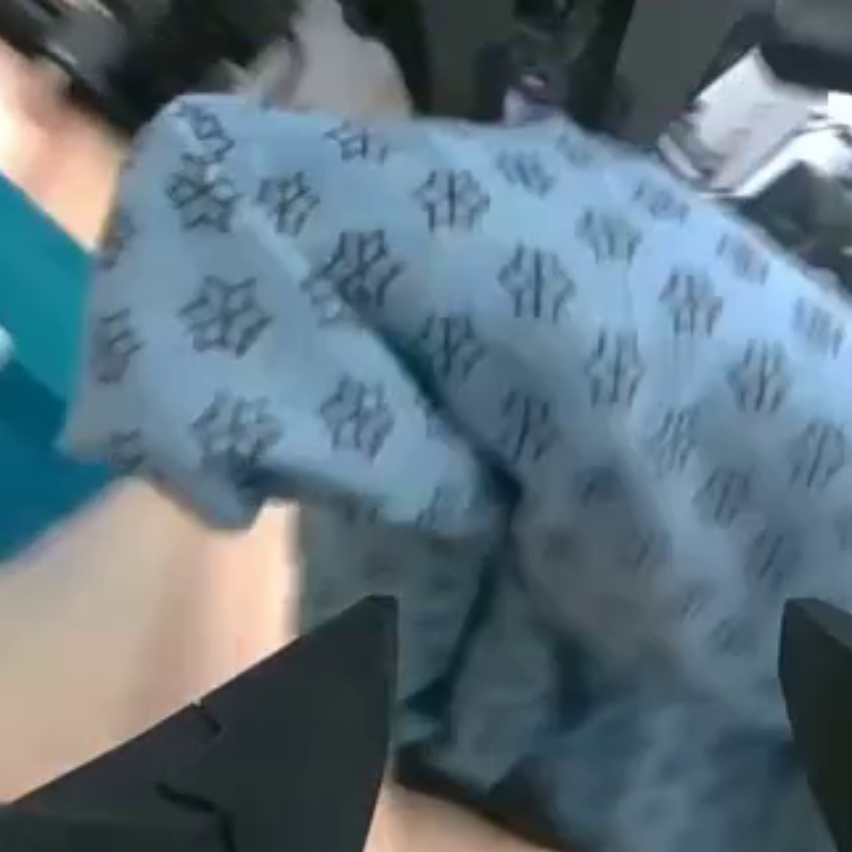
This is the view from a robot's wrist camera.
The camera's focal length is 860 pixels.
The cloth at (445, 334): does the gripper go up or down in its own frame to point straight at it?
The gripper should go up.
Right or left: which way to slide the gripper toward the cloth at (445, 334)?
It's left for the cloth at (445, 334).
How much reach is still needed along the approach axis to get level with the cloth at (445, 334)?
Approximately 1.7 centimeters.
